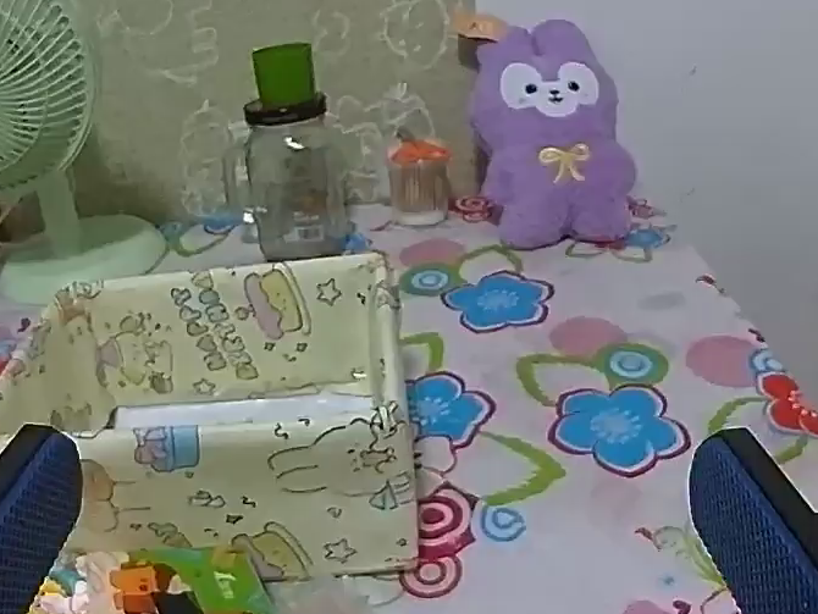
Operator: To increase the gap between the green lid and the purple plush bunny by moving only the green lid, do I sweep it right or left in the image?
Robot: Left
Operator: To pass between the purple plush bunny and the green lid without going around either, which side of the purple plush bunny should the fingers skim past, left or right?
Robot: Left
